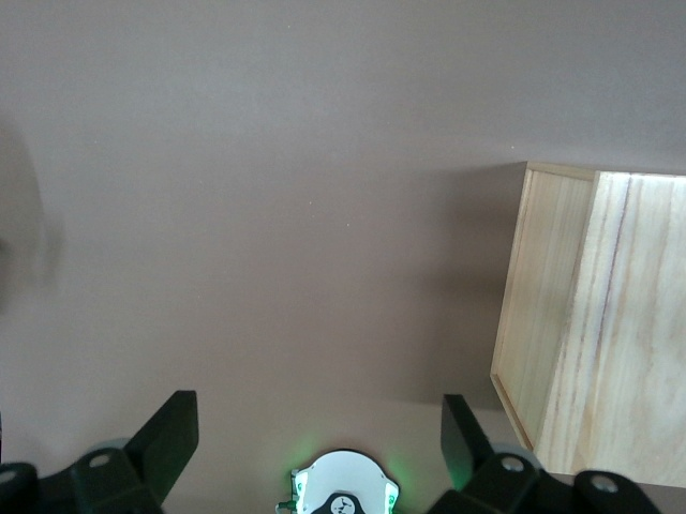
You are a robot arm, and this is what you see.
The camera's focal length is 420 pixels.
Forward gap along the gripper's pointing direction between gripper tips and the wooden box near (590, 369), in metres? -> Projected onto the approach axis, the distance from the fingertips to the wooden box near (590, 369) comes to 0.270 metres.
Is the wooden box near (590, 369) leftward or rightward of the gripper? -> With respect to the fingers, the wooden box near (590, 369) is located on the right.
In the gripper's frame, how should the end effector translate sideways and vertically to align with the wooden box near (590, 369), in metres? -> Aligning the claw with the wooden box near (590, 369) in the gripper frame takes 0.270 metres to the right and 0.078 metres down.
